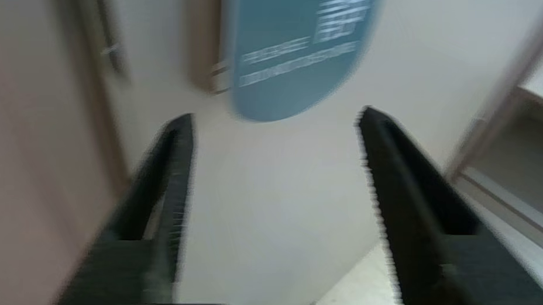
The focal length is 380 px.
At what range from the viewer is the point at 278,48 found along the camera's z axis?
166mm

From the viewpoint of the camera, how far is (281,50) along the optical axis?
16.8 cm

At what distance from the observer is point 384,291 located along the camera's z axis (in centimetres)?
99.1

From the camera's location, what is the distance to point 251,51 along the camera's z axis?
0.515 ft

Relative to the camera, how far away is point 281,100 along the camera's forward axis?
0.193 metres

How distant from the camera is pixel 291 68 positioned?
0.590 ft

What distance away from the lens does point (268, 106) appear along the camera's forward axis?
0.624 feet

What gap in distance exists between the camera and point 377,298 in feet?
3.210

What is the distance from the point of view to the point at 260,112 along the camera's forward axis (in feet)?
0.624

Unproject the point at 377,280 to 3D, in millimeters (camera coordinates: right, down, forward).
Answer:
(270, 327, 1006)
